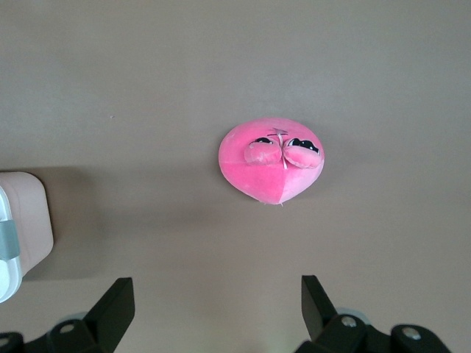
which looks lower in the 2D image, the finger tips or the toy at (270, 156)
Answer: In the 2D image, the finger tips appear lower than the toy at (270, 156).
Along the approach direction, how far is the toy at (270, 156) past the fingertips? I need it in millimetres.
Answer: 232 millimetres.
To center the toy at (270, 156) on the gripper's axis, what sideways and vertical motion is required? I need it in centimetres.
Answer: The gripper should go 5.8 centimetres right and 6.2 centimetres up.
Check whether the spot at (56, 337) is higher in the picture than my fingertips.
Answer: No.
